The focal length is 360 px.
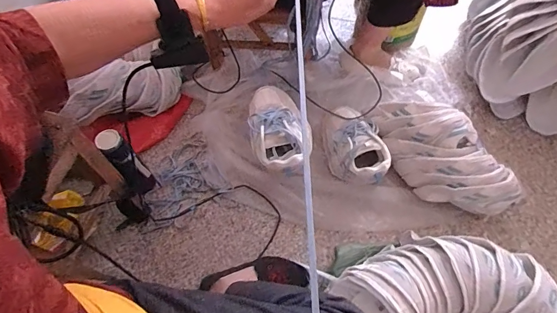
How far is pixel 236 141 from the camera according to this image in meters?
1.01

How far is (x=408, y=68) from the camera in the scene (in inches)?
44.28

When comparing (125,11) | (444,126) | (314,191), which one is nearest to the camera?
(125,11)

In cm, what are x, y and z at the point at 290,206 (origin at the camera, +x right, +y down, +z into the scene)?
(3.1, 13.2, 94.4)

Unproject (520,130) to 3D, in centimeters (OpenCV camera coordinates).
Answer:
(72.4, -7.8, 107.3)

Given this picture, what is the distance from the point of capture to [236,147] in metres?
1.01

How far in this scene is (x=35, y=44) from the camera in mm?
330

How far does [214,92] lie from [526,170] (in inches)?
36.22

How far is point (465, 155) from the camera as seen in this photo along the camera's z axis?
0.86m

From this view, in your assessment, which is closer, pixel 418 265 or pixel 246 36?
pixel 418 265

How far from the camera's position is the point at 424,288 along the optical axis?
74.2 centimetres

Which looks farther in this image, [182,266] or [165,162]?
[165,162]

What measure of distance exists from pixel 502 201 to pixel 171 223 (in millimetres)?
814

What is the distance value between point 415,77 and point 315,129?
37.4 cm

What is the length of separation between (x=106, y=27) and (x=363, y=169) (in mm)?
665

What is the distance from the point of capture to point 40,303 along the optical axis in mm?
257

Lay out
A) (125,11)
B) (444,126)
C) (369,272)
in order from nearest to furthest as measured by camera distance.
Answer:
(125,11)
(369,272)
(444,126)

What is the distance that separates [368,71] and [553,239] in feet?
2.17

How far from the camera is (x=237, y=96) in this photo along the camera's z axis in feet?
3.59

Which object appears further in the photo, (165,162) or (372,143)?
(165,162)

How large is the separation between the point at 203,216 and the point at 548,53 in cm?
101.5

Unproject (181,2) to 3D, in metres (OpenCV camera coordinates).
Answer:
(-0.107, -0.170, 0.396)

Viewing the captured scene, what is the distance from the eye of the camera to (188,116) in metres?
1.06
